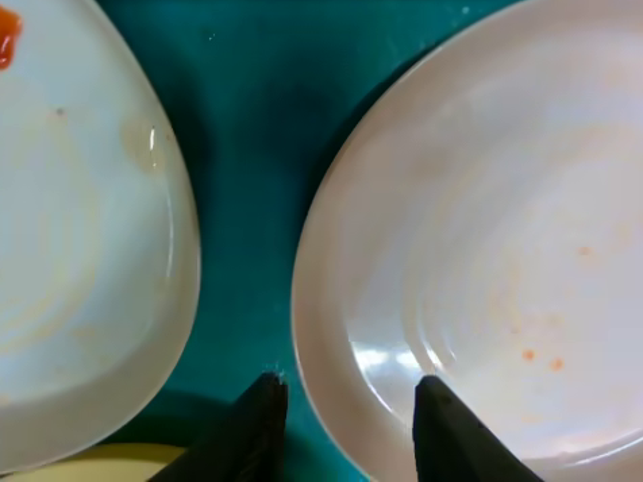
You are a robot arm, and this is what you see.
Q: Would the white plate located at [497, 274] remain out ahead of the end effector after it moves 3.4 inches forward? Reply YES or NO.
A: NO
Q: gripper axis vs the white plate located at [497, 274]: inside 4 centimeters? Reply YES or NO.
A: NO
